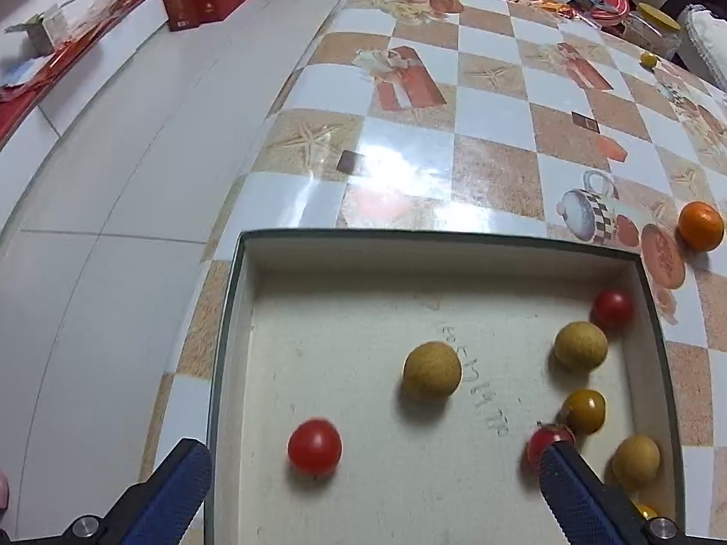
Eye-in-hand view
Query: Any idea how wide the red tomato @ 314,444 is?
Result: The red tomato @ 314,444: about 2.2 cm.
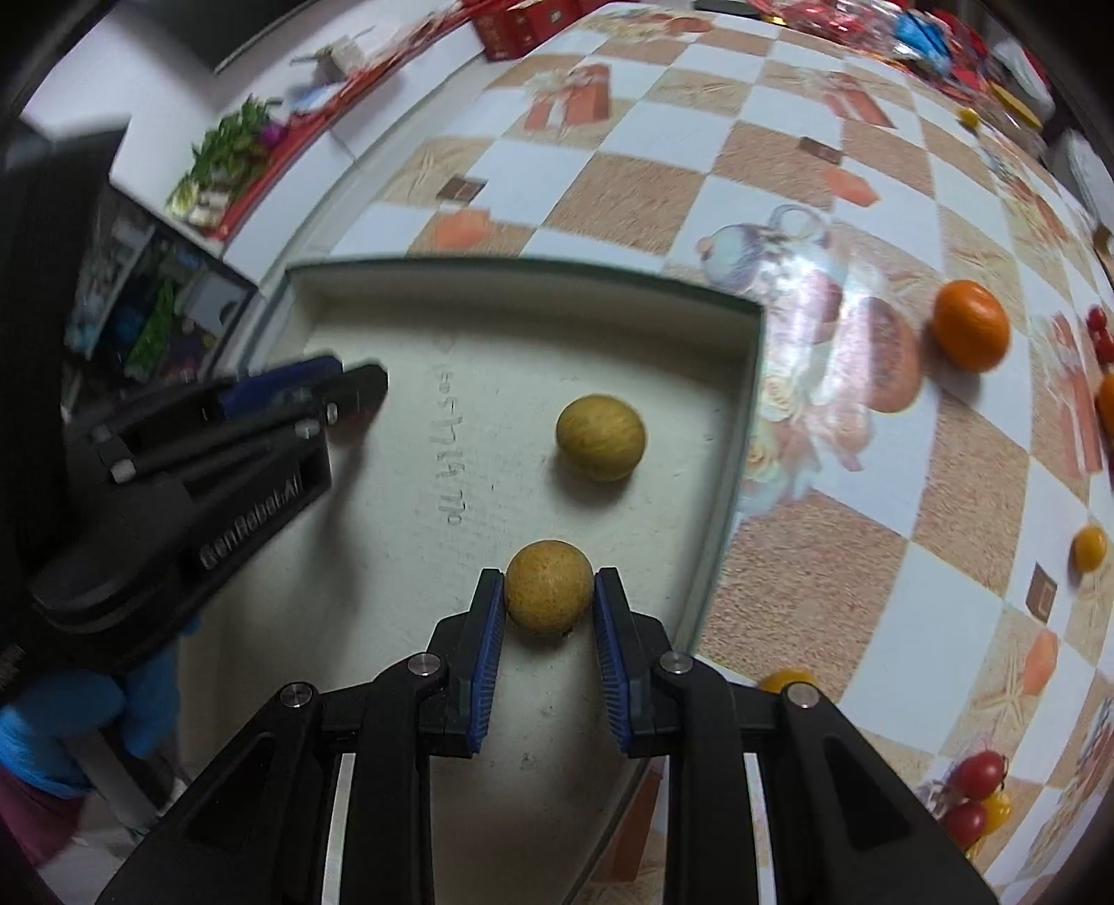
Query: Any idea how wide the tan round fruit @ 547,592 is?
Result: The tan round fruit @ 547,592: about 2.4 cm.
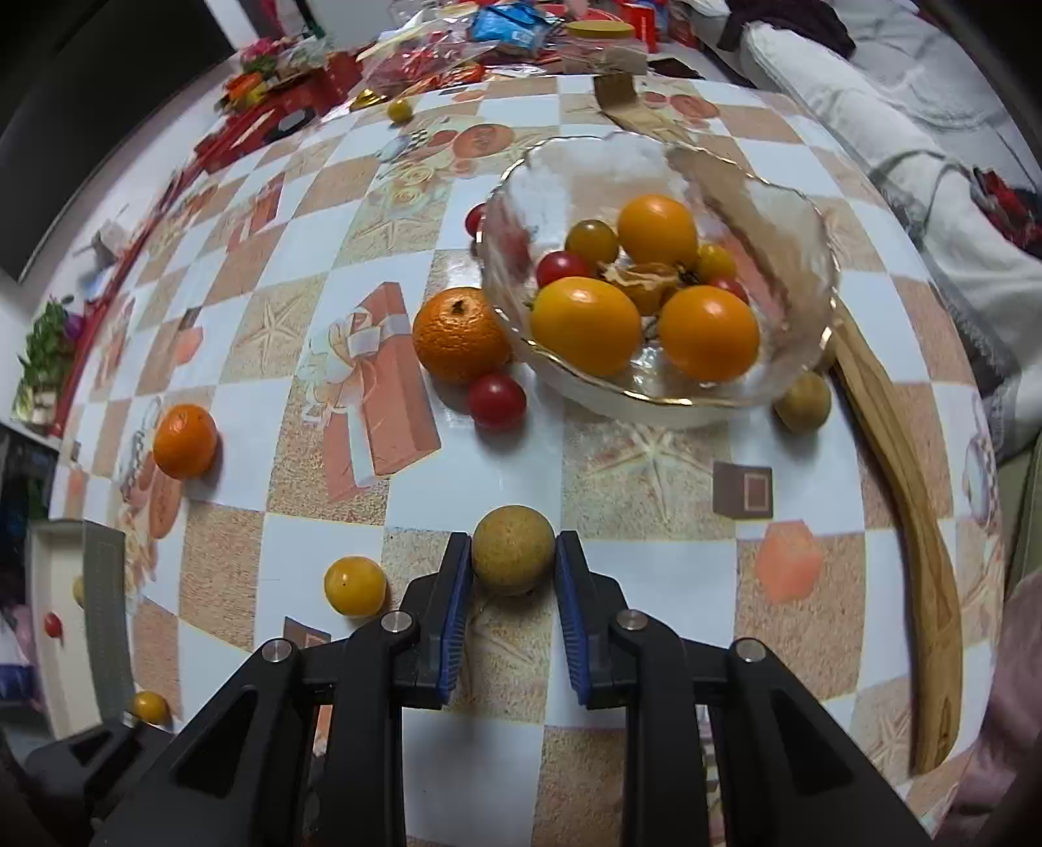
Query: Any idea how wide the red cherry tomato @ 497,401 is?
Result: The red cherry tomato @ 497,401: about 2.0 cm.
